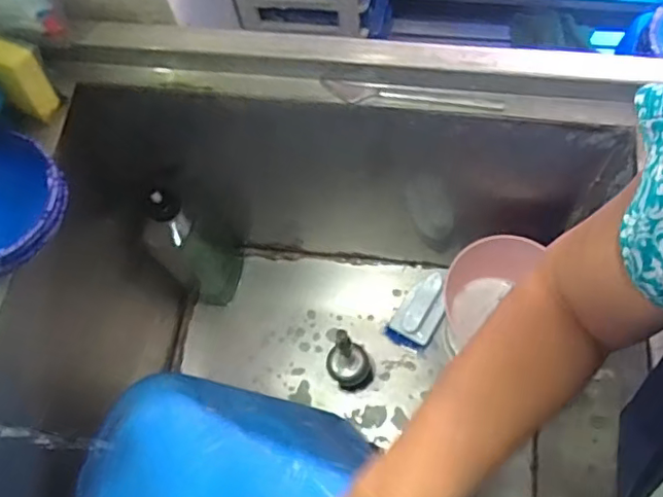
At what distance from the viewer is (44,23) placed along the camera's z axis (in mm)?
546

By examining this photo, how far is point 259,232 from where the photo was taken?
92.2 centimetres

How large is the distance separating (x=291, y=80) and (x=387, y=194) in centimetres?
32.4

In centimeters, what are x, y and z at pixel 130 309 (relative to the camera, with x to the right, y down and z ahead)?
(-26.4, 8.2, 81.4)

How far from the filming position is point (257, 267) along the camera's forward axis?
0.906m

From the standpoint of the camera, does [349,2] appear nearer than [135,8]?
No

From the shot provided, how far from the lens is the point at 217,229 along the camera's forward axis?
0.858 m

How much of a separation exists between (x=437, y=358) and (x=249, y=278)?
30.1 centimetres

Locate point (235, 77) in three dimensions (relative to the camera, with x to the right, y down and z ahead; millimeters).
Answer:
(-86, -156, 559)

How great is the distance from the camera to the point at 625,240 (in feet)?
0.927

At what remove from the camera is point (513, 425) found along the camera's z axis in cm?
37.6

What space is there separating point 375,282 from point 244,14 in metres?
0.400

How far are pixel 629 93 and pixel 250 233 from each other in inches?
22.89

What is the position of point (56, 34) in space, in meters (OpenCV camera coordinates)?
(-0.240, -0.188, 0.555)

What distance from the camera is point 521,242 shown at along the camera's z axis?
682 millimetres

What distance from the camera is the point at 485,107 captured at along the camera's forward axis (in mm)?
525

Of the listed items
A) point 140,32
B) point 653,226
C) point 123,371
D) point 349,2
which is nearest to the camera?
point 653,226

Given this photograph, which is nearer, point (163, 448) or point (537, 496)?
point (163, 448)

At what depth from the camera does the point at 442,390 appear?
38.9 centimetres

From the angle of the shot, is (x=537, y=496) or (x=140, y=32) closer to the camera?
(x=140, y=32)

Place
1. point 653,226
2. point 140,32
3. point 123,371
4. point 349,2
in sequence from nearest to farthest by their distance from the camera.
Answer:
point 653,226 → point 140,32 → point 349,2 → point 123,371

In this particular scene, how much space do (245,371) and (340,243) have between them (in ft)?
0.782

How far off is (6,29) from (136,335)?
0.410 meters
